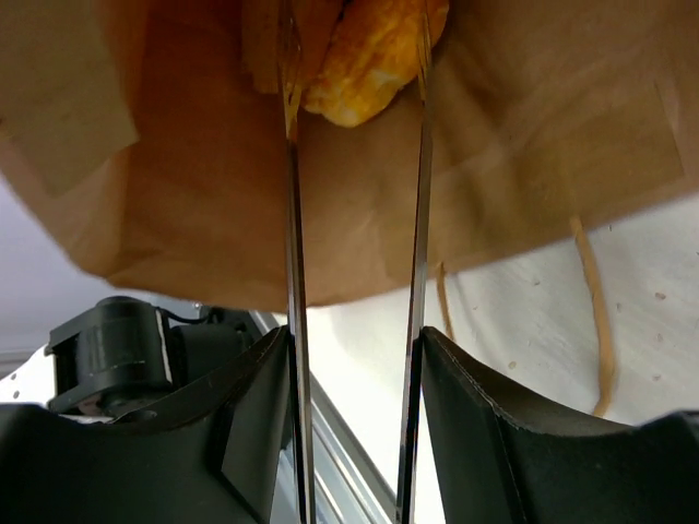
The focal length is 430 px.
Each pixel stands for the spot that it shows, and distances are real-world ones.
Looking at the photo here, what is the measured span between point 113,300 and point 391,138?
246mm

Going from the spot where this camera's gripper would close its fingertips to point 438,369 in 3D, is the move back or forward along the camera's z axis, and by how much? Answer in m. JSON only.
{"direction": "back", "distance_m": 0.032}

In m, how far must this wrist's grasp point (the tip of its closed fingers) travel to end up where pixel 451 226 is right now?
0.10

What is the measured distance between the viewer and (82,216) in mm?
161

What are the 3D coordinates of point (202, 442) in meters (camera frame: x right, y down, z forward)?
(-0.023, 0.026, 0.064)

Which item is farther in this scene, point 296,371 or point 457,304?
point 457,304

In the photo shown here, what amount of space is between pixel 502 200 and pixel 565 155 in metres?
0.03

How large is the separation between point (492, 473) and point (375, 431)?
0.22 m

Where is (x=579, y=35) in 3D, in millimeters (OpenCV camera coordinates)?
(92, -97, 177)

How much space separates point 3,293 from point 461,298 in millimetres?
590

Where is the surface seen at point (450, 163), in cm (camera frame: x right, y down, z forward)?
(4.8, -5.5, 22.2)

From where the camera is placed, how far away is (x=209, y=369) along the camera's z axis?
35.2 centimetres

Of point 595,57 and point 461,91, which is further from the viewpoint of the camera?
point 461,91

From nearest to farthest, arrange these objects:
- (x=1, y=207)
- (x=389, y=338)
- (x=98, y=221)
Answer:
(x=98, y=221) → (x=389, y=338) → (x=1, y=207)

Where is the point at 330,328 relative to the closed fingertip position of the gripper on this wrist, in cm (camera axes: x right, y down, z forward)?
(-1.9, 2.6, 17.3)

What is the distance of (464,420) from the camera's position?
90 mm

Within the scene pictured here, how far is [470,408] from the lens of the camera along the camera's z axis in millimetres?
86

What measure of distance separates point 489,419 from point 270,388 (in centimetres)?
5.7

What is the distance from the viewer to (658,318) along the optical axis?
0.542 ft

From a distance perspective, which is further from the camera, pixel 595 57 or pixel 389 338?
pixel 389 338

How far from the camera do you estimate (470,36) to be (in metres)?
0.21

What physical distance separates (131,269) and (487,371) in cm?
15.4

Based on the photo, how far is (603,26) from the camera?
0.566 feet

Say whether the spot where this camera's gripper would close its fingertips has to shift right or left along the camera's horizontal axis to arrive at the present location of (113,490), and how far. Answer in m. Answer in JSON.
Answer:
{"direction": "left", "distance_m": 0.026}

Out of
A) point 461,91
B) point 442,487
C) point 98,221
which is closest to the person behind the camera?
point 442,487

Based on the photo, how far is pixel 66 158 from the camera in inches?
5.56

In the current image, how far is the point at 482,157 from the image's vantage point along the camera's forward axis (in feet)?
0.70
